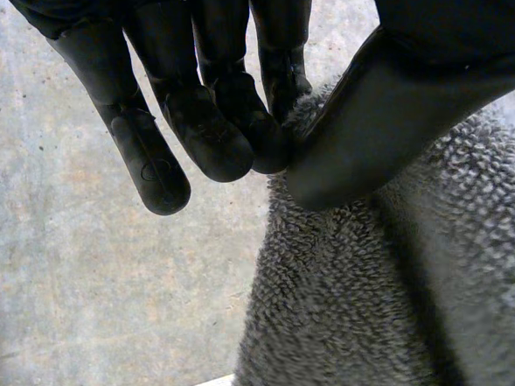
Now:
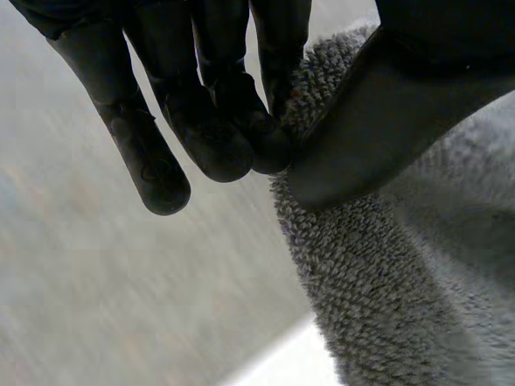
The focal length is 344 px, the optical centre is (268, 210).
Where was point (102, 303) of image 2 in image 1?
[144, 262]
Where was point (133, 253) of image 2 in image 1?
[185, 230]
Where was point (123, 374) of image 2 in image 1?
[135, 331]
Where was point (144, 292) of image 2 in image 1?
[181, 267]
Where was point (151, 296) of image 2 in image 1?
[185, 273]
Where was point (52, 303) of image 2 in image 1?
[105, 245]
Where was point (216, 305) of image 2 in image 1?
[235, 303]
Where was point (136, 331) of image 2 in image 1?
[161, 298]
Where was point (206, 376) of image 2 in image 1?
[202, 364]
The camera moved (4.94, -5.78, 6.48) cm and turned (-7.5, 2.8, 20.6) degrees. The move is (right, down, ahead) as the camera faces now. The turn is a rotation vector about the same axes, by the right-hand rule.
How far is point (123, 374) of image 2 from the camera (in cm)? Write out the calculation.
In image 1: (135, 331)
Lens distortion: small
Without the rotation = (135, 331) rotated by (7.5, -2.8, -20.6) degrees = (164, 325)
Parallax in y = 325 - 374 = -49 px
Pixels from centre = 325 - 210 = 115 px
Depth = (focal length * move down - pixels from centre * move ahead) / parallax = (344 * (-5.78) - 115 * 6.48) / (-49) = (-1988.32 - 745.2) / (-49) = -2733.52 / (-49) = 55.8 cm
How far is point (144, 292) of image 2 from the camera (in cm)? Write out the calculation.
In image 1: (181, 267)
Lens distortion: small
Without the rotation = (181, 267) rotated by (7.5, -2.8, -20.6) degrees = (183, 252)
Parallax in y = 252 - 292 = -40 px
Pixels from centre = 252 - 210 = 42 px
Depth = (focal length * move down - pixels from centre * move ahead) / parallax = (344 * (-5.78) - 42 * 6.48) / (-40) = (-1988.32 - 272.16) / (-40) = -2260.48 / (-40) = 56.5 cm
